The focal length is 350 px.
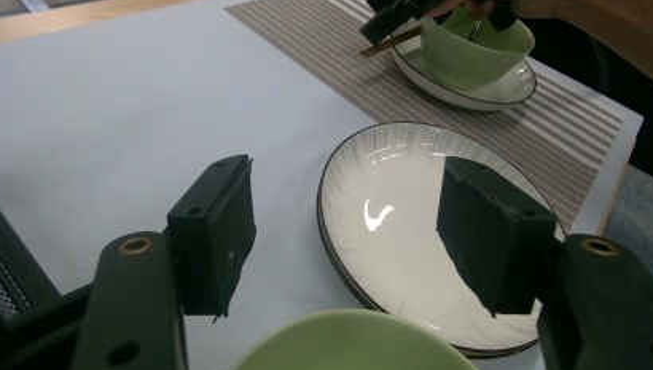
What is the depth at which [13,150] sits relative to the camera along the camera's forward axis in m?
0.249

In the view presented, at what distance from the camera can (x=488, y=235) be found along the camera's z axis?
8.3 centimetres

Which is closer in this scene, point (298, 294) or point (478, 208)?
point (478, 208)

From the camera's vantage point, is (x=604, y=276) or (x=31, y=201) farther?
(x=31, y=201)

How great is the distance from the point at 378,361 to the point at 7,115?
32.4cm

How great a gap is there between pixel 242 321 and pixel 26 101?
25.7 cm

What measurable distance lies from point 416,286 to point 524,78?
31.4 centimetres

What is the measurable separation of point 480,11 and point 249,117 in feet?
0.839

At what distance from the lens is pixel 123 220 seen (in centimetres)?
23.2

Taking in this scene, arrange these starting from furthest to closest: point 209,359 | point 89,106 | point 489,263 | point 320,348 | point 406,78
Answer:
1. point 406,78
2. point 89,106
3. point 209,359
4. point 320,348
5. point 489,263

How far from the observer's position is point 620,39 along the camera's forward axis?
287mm

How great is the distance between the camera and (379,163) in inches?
11.25

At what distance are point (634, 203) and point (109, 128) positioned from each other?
1.824 metres

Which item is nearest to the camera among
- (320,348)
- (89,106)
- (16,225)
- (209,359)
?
(320,348)

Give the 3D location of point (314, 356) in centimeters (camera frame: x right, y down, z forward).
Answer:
(-0.5, 7.4, 14.9)

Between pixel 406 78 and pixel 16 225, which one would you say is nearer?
pixel 16 225

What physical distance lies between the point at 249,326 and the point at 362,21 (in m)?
0.424

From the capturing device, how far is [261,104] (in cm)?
33.2

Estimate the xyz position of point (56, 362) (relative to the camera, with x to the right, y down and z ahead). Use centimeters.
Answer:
(-5.0, 3.3, 6.3)

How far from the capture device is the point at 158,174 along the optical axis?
0.260 meters

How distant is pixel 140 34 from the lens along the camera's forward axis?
0.366m

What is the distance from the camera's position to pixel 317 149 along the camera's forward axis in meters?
0.309

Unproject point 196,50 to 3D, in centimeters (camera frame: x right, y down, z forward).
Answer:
(-13.8, -14.4, 36.6)
